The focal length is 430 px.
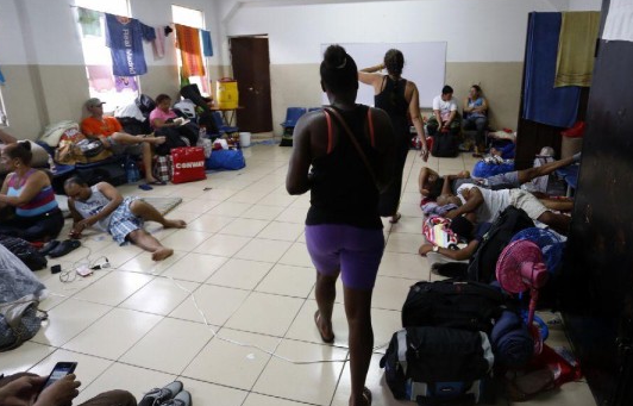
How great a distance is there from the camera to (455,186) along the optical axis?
13.7 feet

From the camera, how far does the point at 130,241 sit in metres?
3.72

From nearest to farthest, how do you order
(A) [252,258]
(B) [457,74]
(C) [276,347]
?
(C) [276,347]
(A) [252,258]
(B) [457,74]

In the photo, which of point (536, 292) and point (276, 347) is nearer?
point (536, 292)

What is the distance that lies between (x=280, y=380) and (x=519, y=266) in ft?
4.09

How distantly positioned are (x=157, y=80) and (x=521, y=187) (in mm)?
5743

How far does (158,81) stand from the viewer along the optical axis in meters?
7.09

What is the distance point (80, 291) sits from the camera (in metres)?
2.96

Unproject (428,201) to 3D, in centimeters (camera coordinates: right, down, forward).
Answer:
(115, -1, 435)

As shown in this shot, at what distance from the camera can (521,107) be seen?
4.96 meters

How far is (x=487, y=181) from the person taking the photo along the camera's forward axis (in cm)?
413

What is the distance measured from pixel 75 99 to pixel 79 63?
474 mm

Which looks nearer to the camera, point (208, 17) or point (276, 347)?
point (276, 347)

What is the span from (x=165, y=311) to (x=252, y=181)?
10.6 feet

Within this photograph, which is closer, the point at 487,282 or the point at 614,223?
the point at 614,223

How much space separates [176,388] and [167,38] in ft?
22.0

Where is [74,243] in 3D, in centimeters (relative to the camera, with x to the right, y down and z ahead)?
(-207, 35, 367)

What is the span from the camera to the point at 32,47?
4.99 meters

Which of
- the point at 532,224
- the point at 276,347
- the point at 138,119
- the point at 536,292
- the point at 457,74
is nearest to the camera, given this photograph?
the point at 536,292

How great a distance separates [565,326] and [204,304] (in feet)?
7.00

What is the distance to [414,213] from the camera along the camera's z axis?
430 centimetres

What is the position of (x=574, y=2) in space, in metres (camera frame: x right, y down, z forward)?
(4.02, -3.12, 6.61)

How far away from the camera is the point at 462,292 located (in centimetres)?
211
